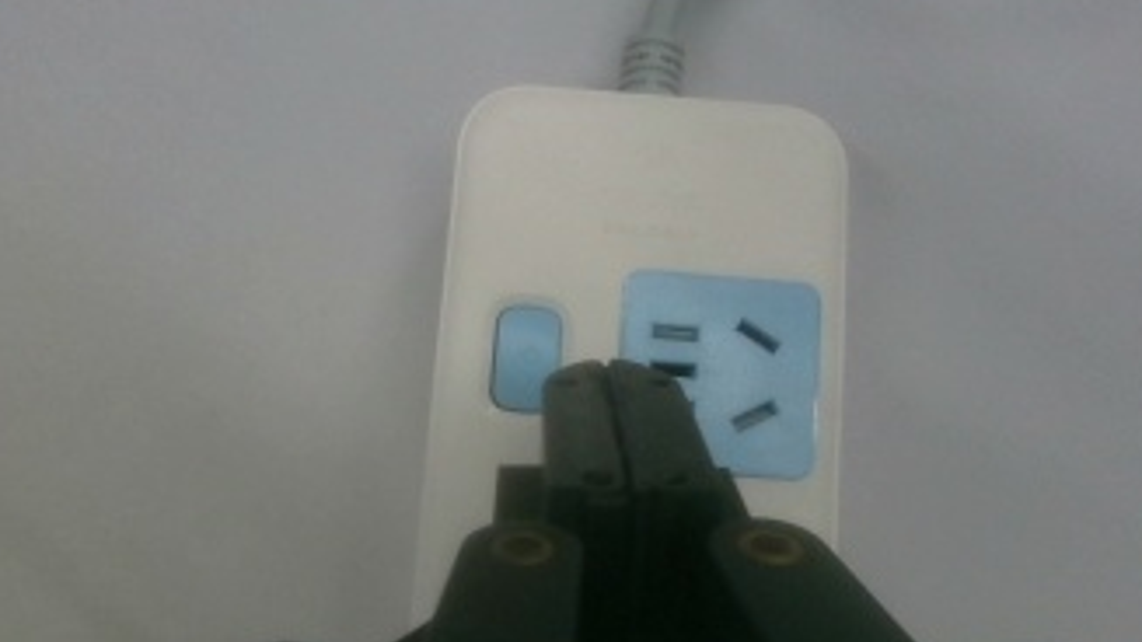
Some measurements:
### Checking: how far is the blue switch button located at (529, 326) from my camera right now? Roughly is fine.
13 cm.

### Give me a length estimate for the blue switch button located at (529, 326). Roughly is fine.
2 cm.

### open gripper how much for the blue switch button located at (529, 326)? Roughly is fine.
1 cm.

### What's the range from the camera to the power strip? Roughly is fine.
13 cm.

